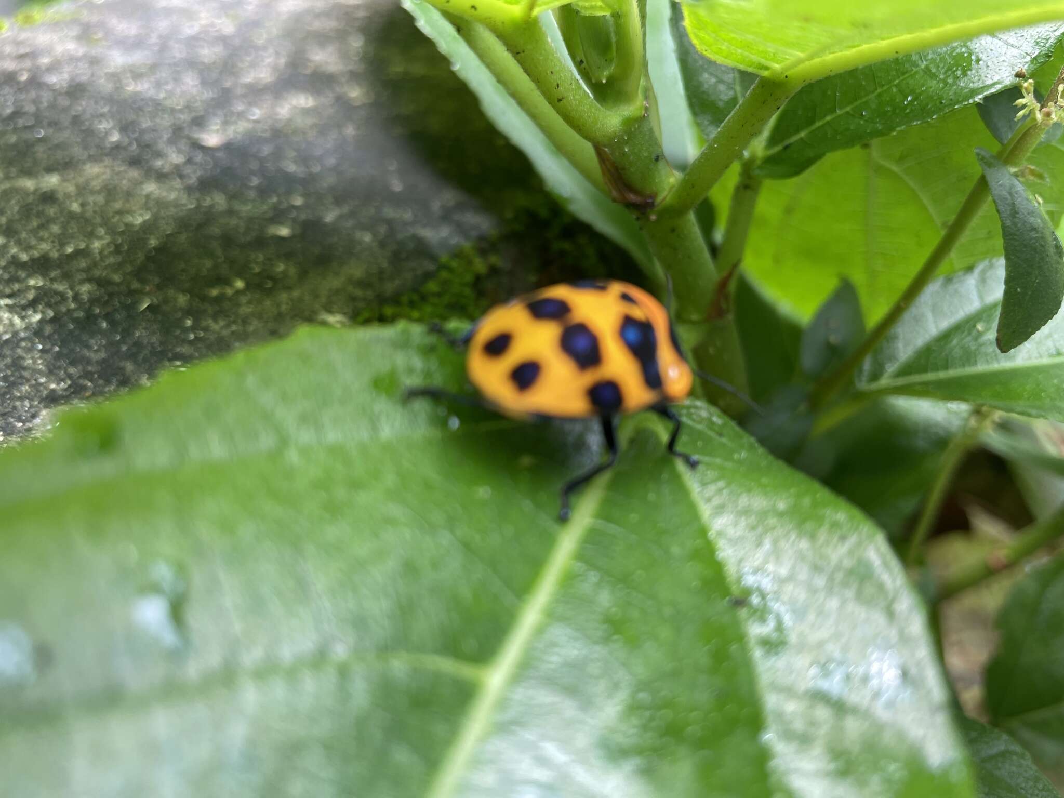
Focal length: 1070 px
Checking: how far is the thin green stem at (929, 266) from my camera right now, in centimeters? Relative to the camera, the thin green stem at (929, 266) sits at a depth of 11.4 cm.
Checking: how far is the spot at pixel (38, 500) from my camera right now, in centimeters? Relative to the camera, the spot at pixel (38, 500) sits at a depth of 7.7 cm.
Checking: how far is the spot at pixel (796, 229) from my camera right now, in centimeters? Relative to the camera, the spot at pixel (796, 229) sits at a depth of 13.5 cm.
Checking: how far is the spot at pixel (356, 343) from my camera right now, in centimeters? Relative to the camera, the spot at pixel (356, 343) sits at a depth of 9.1 cm.
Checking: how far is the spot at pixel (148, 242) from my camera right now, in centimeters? Relative to the camera, the spot at pixel (148, 242) sits at a depth of 12.0 cm.
